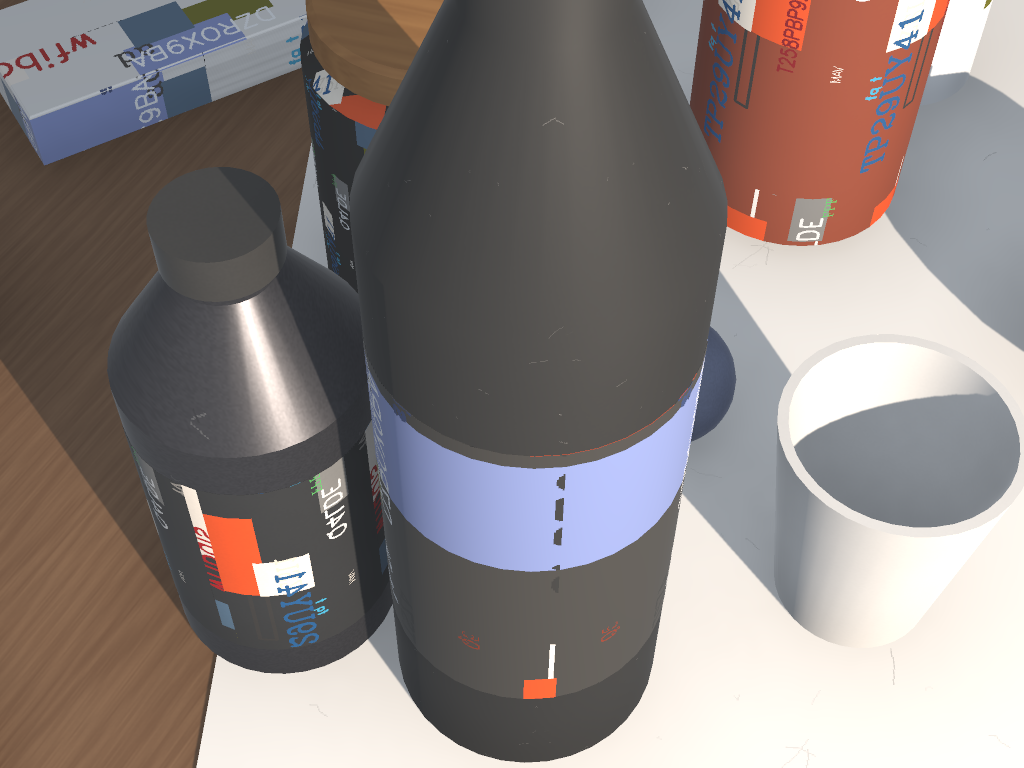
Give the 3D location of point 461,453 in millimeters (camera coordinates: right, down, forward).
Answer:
(-10, 14, 315)

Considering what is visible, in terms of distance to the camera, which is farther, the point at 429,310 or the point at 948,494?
the point at 948,494

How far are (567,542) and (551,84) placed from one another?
0.386 ft

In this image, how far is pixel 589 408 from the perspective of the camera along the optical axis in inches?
11.81

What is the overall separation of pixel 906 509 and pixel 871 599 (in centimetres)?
5.2

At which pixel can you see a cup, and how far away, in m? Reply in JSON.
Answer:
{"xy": [892, 466], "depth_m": 0.456}

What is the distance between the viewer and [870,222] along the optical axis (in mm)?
548

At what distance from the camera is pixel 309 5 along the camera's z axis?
444mm

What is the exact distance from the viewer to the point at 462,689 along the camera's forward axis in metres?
0.402

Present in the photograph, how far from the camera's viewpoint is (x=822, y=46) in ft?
1.552

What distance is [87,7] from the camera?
0.594 meters

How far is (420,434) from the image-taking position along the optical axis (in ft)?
1.047

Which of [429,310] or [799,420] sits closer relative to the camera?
[429,310]

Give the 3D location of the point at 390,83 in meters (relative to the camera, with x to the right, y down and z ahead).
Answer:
(-0.034, -0.085, 0.428)

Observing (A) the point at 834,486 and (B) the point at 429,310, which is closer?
(B) the point at 429,310

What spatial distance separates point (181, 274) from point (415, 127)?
0.086 m

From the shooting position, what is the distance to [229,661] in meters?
0.447

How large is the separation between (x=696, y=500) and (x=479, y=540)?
158 millimetres
